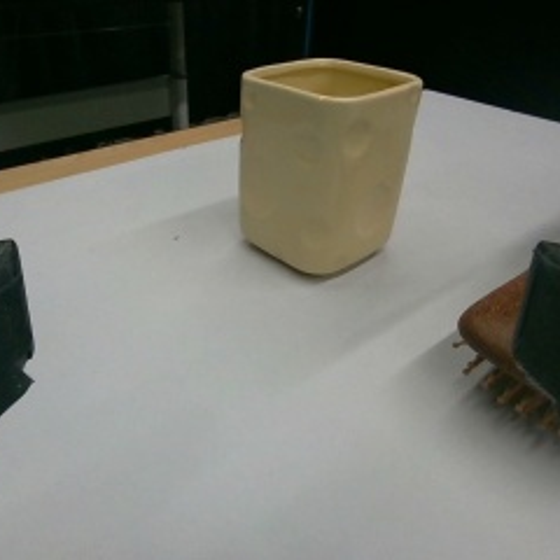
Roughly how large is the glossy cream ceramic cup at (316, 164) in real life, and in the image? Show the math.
True span ≈ 13.4 cm
Edges: (296, 266), (337, 60)
Span in pixels = sqrt((337 - 296)^2 + (266 - 60)^2) = 210 px
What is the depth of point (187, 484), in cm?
18.9
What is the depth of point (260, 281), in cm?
30.5
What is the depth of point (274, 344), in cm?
25.8
